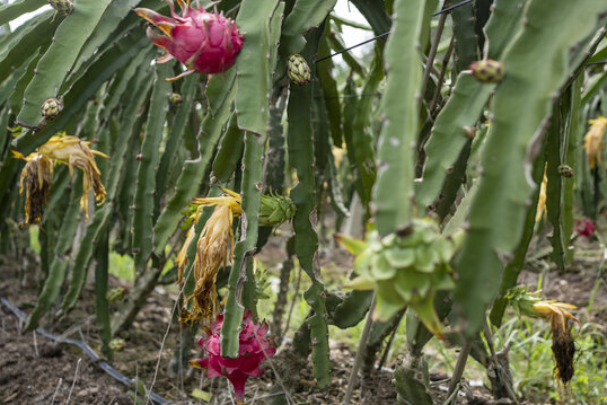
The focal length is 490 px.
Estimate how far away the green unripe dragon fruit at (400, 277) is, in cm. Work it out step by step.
Edge pixels: (335, 238), (464, 238)
Real size ~ 12.9 cm
Size in the image = 464 - 335 = 129 px
Depth = focal length * real size / size in the image = 490 * 12.9 / 129 = 49.0 cm
